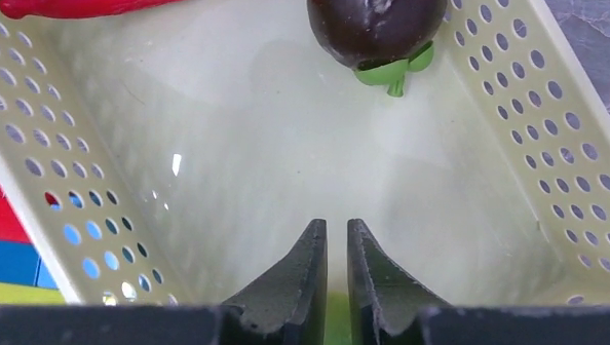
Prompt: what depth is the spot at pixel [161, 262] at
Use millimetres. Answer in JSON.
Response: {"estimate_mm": 234}

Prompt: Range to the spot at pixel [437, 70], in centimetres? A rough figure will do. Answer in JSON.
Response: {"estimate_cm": 24}

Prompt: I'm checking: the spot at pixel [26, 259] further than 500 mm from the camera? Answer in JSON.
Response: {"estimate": false}

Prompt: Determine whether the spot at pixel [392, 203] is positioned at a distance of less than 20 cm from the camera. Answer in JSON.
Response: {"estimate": false}

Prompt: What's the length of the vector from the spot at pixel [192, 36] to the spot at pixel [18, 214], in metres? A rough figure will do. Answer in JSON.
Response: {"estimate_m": 0.13}

